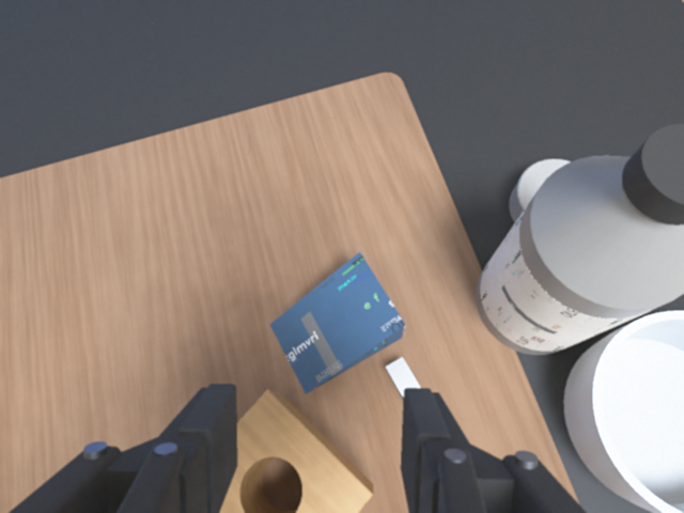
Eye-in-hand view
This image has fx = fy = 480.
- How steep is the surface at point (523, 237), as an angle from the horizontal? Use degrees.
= 90
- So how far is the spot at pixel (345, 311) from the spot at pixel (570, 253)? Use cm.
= 13.3
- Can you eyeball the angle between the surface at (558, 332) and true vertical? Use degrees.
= 0
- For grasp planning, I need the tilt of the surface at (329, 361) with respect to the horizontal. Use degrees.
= 30
